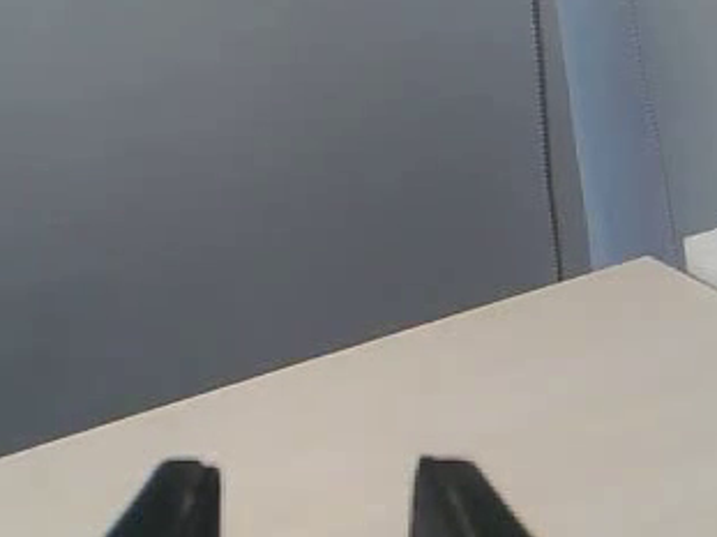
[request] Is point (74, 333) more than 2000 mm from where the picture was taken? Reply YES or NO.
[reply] NO
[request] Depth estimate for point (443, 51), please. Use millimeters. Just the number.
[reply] 964
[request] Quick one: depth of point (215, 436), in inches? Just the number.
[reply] 25.0
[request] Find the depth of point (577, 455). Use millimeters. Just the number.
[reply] 541
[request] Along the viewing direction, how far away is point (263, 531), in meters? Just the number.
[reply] 0.539
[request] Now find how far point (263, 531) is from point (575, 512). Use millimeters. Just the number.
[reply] 145
